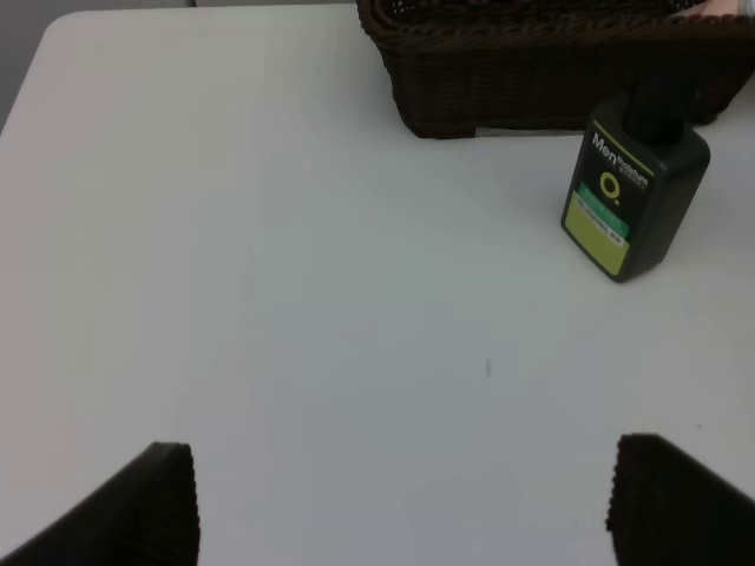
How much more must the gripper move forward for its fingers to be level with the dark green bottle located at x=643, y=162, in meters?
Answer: 0.258 m.
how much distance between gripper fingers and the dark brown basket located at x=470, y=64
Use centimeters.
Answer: 37.9 cm.
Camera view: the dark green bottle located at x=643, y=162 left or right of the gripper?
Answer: Right.
